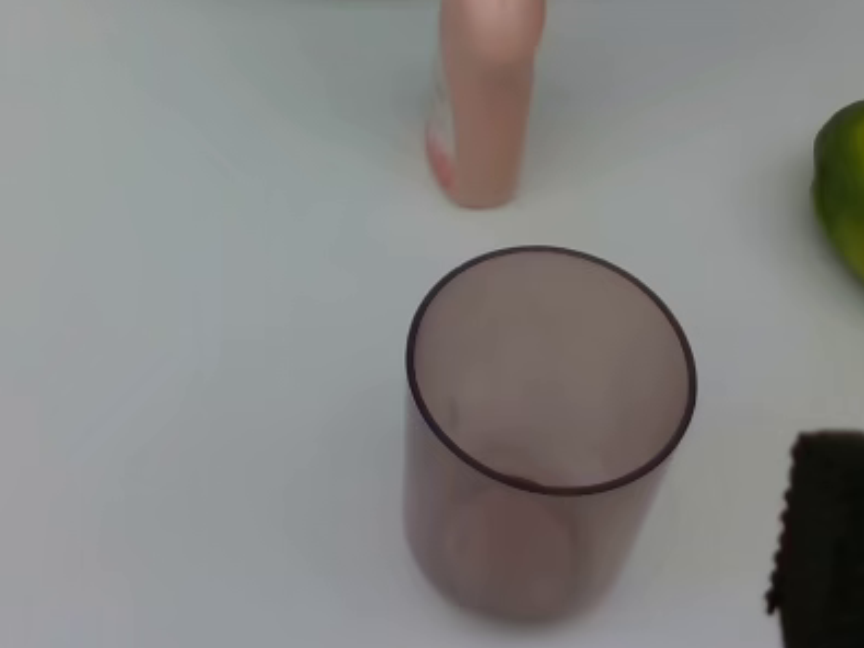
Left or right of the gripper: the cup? Right.
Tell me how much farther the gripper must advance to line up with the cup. About 8.4 in.
